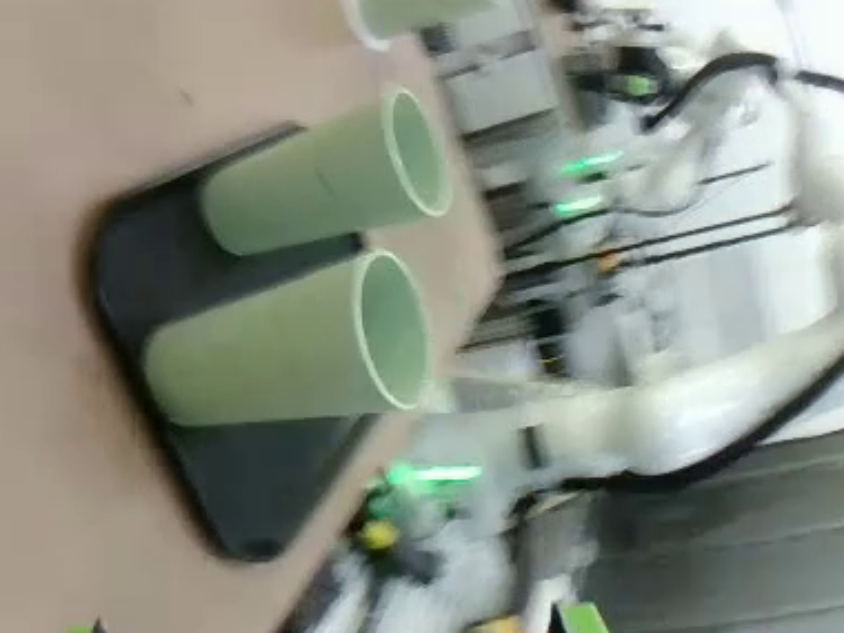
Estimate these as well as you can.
How long would the cup @ (x=332, y=343) be if I held it up to a ruler? I need it in mm.
166

Does the cup @ (x=332, y=343) stretch wider than 90 mm? (yes/no)
no

